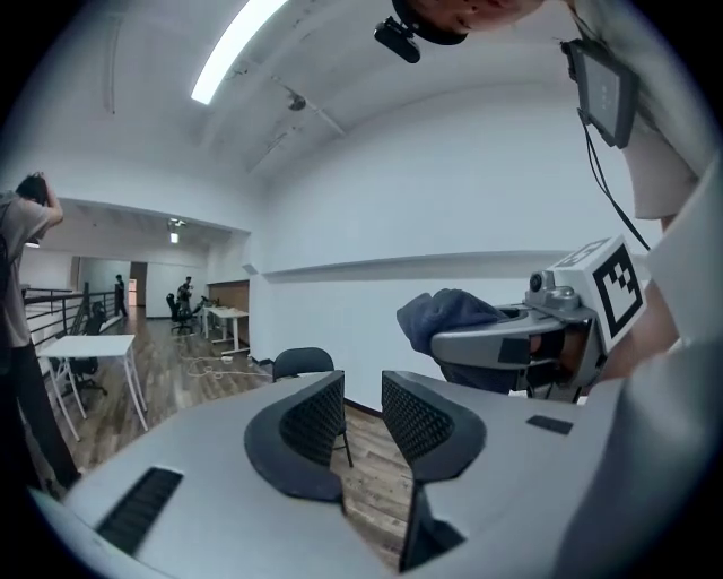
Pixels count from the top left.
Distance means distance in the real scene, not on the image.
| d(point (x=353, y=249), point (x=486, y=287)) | 114 centimetres |
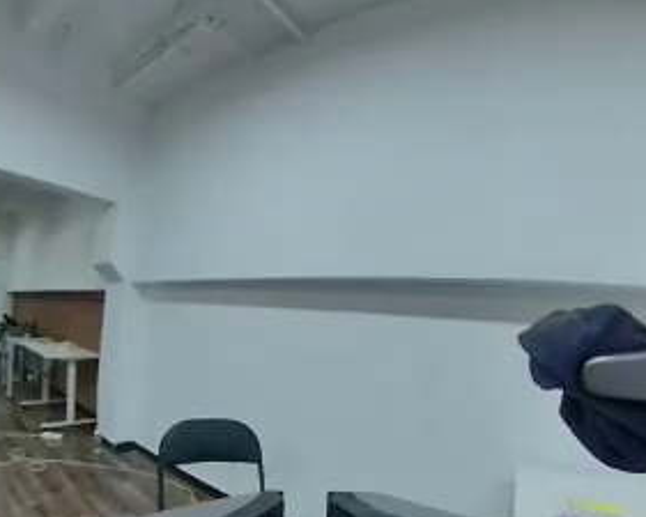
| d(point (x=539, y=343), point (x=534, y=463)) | 141 centimetres |
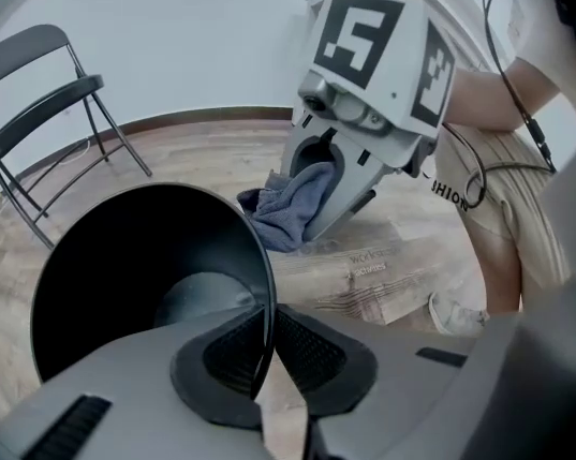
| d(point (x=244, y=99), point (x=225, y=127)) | 24 centimetres |
